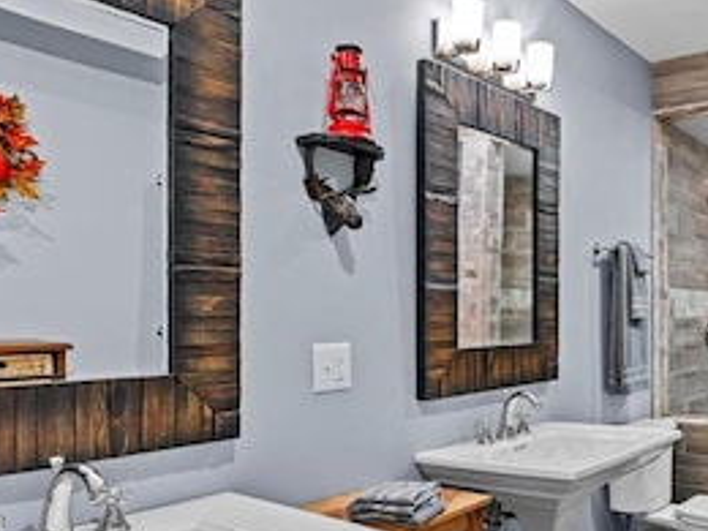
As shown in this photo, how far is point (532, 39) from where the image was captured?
2757mm

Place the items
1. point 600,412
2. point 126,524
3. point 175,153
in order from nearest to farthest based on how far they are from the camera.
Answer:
point 126,524 < point 175,153 < point 600,412

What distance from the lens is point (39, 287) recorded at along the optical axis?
1.55m

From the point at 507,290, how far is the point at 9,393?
1.53 metres

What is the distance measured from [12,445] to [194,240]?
1.70 feet

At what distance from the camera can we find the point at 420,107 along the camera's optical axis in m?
2.27

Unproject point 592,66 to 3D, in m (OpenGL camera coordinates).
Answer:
(0.98, 0.81, -3.06)

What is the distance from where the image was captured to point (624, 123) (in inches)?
129

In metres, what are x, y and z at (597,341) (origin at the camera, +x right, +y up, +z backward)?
(1.00, -0.31, -2.97)

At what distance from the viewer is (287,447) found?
1849 millimetres

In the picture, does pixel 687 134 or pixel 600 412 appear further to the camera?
pixel 687 134

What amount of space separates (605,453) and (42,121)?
1714mm

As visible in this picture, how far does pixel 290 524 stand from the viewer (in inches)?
57.5

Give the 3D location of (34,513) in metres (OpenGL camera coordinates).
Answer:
(-0.55, -0.45, -1.48)

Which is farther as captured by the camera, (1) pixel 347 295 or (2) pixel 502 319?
(2) pixel 502 319

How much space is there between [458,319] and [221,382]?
849 millimetres

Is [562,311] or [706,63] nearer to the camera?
[562,311]

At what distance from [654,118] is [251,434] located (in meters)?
2.60

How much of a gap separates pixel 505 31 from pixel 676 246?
169 centimetres

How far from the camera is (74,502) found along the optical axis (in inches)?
59.9

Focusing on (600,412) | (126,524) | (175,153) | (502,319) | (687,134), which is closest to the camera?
(126,524)

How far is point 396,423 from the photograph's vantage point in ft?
6.97

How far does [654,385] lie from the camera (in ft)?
10.8
